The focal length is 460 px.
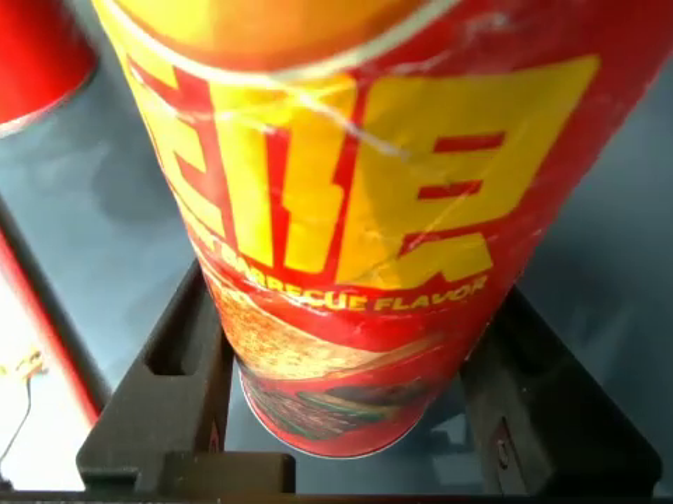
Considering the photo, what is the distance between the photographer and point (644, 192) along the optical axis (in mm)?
217

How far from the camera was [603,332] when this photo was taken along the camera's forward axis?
7.56 inches

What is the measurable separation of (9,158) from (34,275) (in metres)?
0.091

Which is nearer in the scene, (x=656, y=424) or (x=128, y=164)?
(x=656, y=424)

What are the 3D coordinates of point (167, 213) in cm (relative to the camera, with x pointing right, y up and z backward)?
(-8.8, 2.0, -23.3)

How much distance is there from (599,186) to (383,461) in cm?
16.0

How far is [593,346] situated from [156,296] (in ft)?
0.617

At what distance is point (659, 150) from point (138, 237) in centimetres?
25.8

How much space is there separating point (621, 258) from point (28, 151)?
0.320 m

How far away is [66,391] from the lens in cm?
18.9

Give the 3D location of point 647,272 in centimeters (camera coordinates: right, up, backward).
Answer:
(13.2, -0.9, -20.2)

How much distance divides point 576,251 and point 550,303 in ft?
0.096

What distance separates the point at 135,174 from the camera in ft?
0.816

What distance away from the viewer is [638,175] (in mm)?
221

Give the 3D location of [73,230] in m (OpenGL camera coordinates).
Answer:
(-0.138, 0.011, -0.232)

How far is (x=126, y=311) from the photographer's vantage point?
0.674 ft

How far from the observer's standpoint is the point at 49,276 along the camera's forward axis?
0.717 ft

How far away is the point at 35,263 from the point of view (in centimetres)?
22.3

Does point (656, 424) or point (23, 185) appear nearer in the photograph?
point (656, 424)

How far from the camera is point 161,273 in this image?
213 mm
